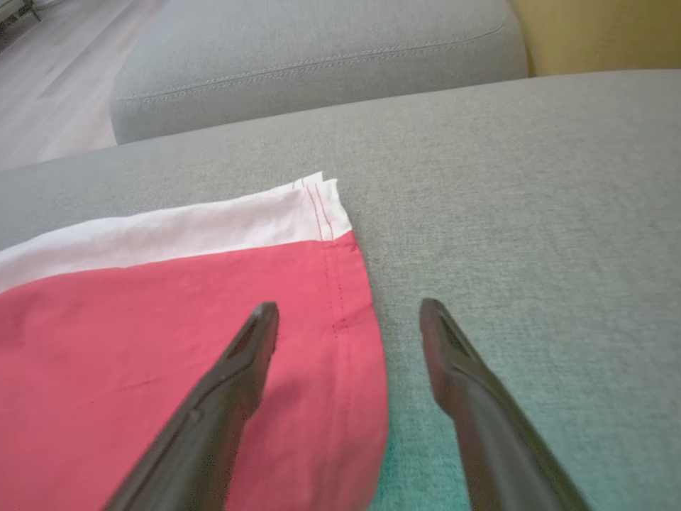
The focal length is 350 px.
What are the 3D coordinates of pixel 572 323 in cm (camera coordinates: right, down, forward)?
(9.3, 2.7, 13.6)

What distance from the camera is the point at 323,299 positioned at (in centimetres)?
14.3

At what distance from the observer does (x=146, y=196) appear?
23.4cm

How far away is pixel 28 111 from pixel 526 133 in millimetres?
1895

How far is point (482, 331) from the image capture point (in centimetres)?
13.9

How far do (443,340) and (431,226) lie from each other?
98 millimetres

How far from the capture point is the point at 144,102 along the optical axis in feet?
1.50

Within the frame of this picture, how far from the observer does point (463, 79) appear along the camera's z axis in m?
0.42

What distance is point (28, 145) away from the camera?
122.5 centimetres

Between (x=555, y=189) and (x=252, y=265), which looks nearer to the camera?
(x=252, y=265)

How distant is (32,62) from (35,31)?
639mm

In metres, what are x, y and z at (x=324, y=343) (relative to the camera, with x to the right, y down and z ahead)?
(-0.006, 0.032, 0.127)

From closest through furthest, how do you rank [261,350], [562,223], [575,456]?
[261,350], [575,456], [562,223]

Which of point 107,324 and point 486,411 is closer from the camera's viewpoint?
point 486,411

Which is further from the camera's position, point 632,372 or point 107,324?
point 107,324

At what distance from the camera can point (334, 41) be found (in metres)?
0.42

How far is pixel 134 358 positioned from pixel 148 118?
0.42 meters

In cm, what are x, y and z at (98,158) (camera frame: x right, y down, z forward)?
(-19.3, -7.7, 28.3)

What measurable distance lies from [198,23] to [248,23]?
83mm

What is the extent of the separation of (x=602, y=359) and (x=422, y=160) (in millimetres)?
138

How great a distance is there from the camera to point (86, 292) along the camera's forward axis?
15.6cm

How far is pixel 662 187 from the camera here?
0.570 ft

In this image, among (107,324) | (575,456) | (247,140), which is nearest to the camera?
(575,456)
